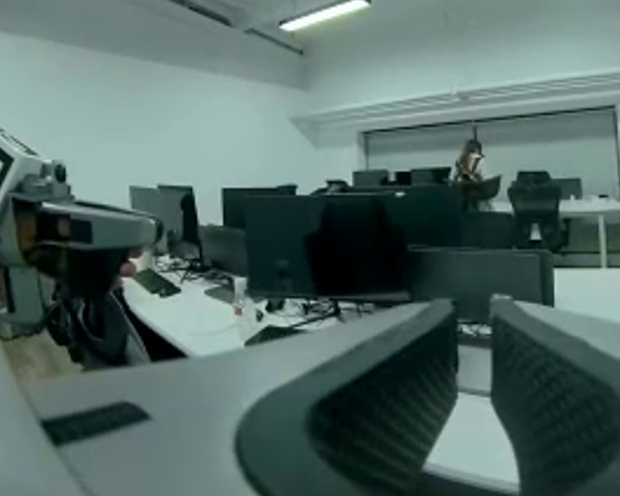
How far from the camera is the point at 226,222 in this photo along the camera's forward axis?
2.539m

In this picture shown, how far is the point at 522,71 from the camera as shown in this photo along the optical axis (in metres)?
3.163

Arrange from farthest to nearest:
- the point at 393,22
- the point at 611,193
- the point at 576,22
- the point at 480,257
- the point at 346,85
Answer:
the point at 346,85
the point at 393,22
the point at 611,193
the point at 576,22
the point at 480,257

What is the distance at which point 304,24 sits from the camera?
11.382 ft

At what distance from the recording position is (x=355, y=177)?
5197 mm

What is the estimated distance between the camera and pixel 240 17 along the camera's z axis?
455.2 centimetres

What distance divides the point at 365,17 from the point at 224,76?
2.103m

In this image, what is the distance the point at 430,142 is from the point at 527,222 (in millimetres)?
2054

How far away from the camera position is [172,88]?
431.1 centimetres

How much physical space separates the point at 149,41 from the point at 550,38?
4804 millimetres

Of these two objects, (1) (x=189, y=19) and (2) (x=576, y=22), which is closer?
(2) (x=576, y=22)

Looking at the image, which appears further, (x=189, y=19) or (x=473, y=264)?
(x=189, y=19)

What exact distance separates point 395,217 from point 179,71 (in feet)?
13.905

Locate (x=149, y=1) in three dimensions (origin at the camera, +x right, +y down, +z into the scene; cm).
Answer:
(-220.9, -270.9, 386.5)

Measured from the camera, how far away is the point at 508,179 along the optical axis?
386.8 centimetres

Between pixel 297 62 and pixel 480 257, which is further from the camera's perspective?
pixel 297 62

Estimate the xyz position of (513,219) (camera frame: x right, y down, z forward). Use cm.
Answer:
(106.2, -10.4, 171.3)

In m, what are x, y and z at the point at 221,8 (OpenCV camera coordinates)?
(-1.445, -3.060, 4.391)

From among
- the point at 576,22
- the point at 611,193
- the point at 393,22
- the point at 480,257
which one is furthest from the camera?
the point at 393,22

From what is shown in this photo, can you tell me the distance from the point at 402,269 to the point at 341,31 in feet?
16.317

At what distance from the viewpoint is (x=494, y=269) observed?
1052 millimetres

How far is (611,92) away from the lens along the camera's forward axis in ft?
8.229

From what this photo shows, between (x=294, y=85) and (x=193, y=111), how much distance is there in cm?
173.9
